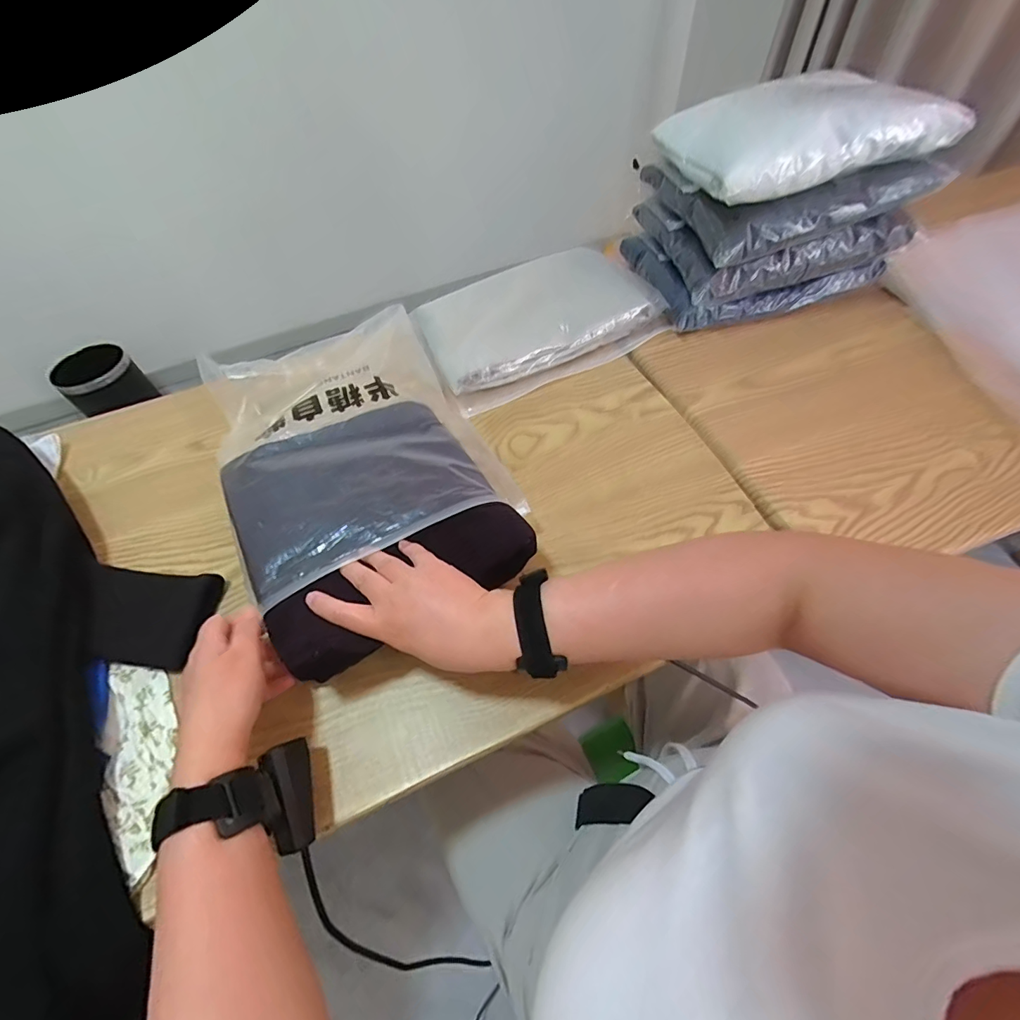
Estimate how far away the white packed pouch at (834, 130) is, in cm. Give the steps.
Edges: (686, 181), (961, 103)
True span ≈ 33.2 cm
Apparent span = √((961 - 686)² + (181 - 103)²) = 286 px
Focal length ≈ 470 px
Distance from the camera = focal length × true span / apparent span = 470 × 33.2 / 286 = 54.6 cm
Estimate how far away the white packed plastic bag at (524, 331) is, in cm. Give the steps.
Edges: (435, 366), (645, 280)
True span ≈ 30.6 cm
Apparent span = √((645 - 435)² + (366 - 280)²) = 227 px
Distance from the camera = focal length × true span / apparent span = 470 × 30.6 / 227 = 63.4 cm
